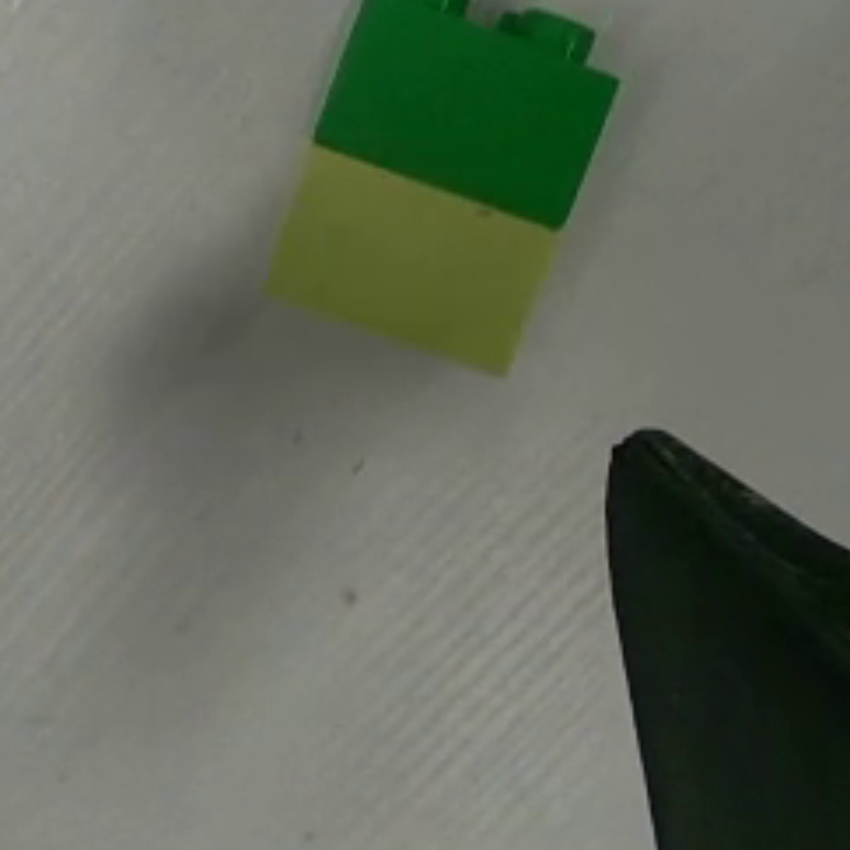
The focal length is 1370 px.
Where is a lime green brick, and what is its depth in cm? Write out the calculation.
Pixel: (390, 253)
Endpoints: (287, 218), (531, 305)
Size in the image = sqrt((531 - 287)**2 + (305 - 218)**2) = 259 px
True size ~ 3.0 cm
Distance = focal length * true size / size in the image = 1370 * 3.0 / 259 = 15.9 cm
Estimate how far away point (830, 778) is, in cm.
8.3
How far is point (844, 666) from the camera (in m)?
0.083
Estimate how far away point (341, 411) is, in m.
0.194
